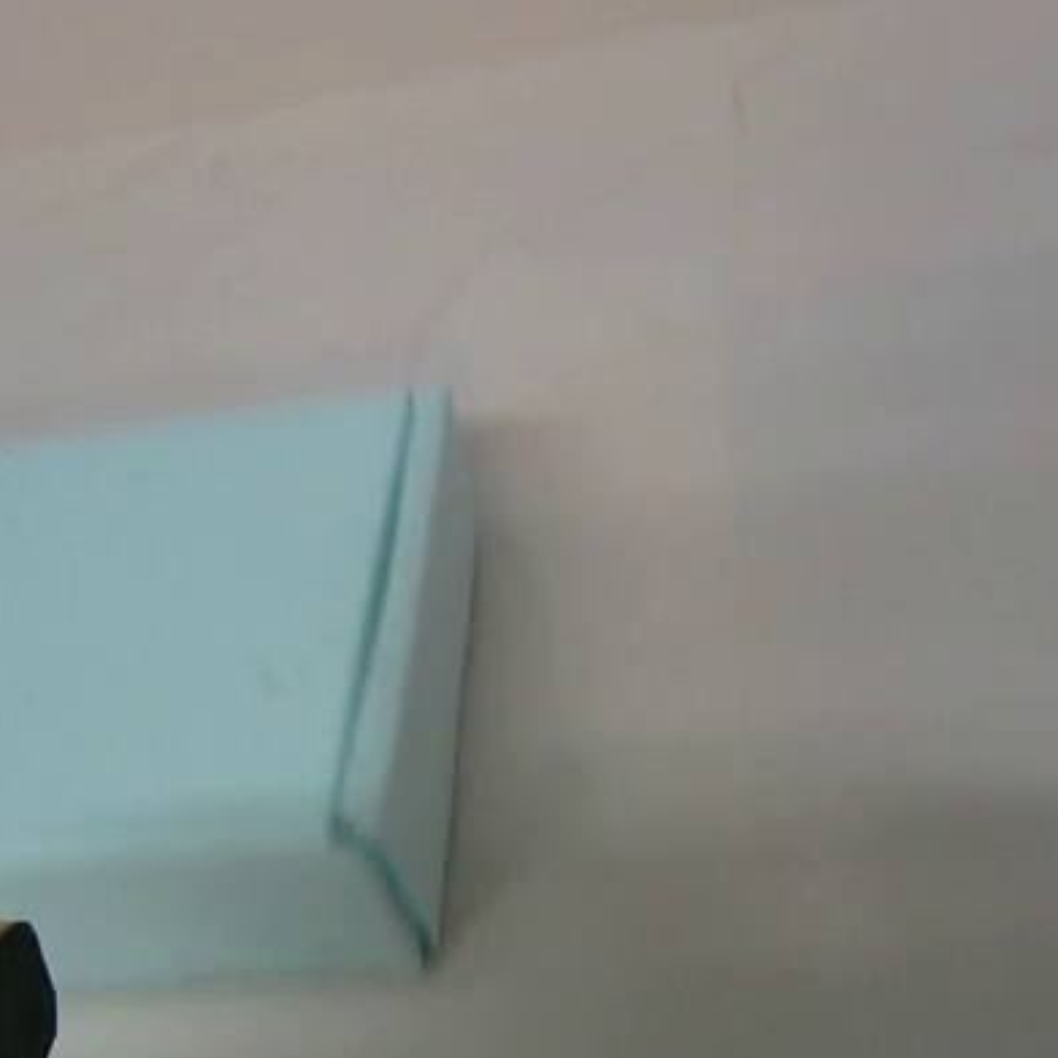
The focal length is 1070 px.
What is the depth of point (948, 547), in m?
0.22
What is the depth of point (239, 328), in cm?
32.3
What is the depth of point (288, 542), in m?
0.19
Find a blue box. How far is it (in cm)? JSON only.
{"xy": [47, 683], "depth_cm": 18.1}
